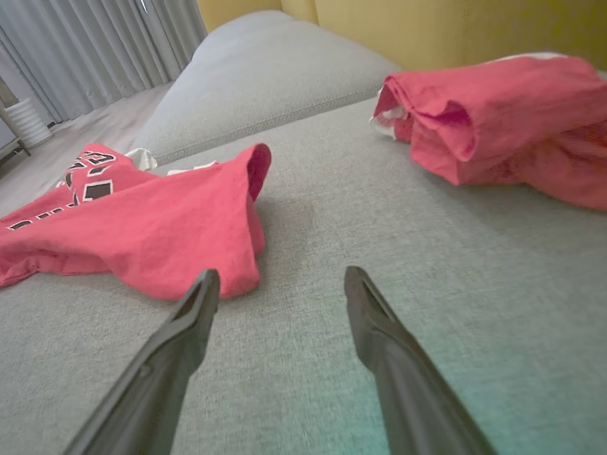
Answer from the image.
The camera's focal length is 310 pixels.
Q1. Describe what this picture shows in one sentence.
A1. Two crumpled pinkish-red cloths lie on a grey upholstered surface in front of a grey cushion, with two dark gripper fingers in the foreground.

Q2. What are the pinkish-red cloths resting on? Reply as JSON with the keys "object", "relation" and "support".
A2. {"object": "pinkish-red cloths", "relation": "on", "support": "grey upholstered surface"}

Q3. Tell me how far into the scene the bunched red cloth seen at [523, 138] sits, measured from the camera. Report lengths in m. A rough figure will do. Digits only.
A3. 0.14

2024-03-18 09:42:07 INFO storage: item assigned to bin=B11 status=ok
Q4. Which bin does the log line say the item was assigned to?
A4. B11

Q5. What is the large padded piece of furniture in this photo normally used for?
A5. sitting or lounging on

